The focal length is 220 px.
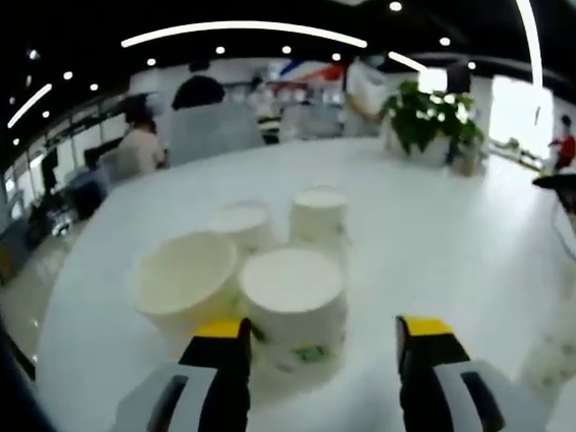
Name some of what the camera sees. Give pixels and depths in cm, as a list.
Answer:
- green plant (431,118): 50.8 cm
- taller cup (319,214): 16.7 cm
- open cup (183,280): 10.8 cm
- small cup (240,224): 14.9 cm

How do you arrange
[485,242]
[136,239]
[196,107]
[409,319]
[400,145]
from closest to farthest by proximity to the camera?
[409,319], [485,242], [136,239], [400,145], [196,107]

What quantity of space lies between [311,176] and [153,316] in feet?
1.547

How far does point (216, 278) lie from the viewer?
0.108 m

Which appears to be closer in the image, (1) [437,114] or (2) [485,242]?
(2) [485,242]

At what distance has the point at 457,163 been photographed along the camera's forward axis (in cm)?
55.7

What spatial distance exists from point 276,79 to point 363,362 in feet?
17.616

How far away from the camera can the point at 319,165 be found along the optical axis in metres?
0.615

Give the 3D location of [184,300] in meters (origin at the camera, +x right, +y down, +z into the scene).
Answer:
(-0.053, 0.041, 0.094)

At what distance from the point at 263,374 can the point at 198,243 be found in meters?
0.101

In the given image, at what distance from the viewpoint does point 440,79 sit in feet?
11.641

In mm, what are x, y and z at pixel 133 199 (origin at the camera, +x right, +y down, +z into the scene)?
(-460, -53, 518)

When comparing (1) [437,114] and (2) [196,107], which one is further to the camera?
(2) [196,107]

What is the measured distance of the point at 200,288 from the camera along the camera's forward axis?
0.334ft

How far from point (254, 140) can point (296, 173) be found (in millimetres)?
566

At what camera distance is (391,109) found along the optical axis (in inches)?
24.20

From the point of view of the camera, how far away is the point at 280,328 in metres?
0.090

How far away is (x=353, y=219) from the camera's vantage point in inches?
12.26
